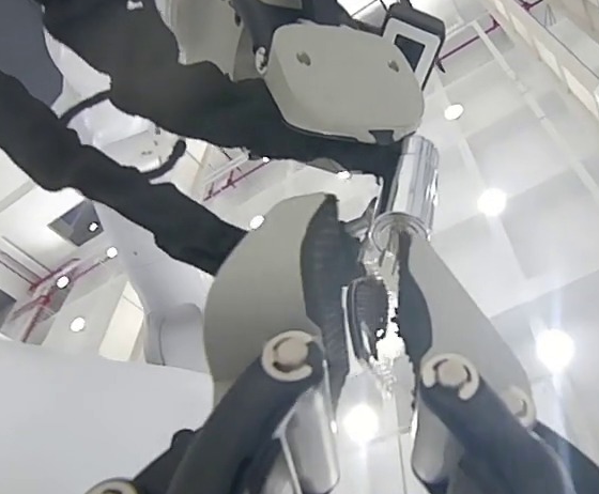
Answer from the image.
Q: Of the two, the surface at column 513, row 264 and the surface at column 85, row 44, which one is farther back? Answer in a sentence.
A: Between the surface at column 513, row 264 and the surface at column 85, row 44, the object deeper in the scene is the surface at column 513, row 264.
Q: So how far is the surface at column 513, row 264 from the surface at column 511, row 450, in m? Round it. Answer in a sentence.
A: A string stretched from the surface at column 513, row 264 to the surface at column 511, row 450 would measure 5.6 metres.
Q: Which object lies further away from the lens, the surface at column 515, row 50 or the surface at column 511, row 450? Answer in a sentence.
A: Of the surface at column 515, row 50 and the surface at column 511, row 450, the one farther from the camera is the surface at column 515, row 50.
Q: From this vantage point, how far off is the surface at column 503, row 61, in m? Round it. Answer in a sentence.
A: From the lens, the surface at column 503, row 61 is about 6.4 metres away.
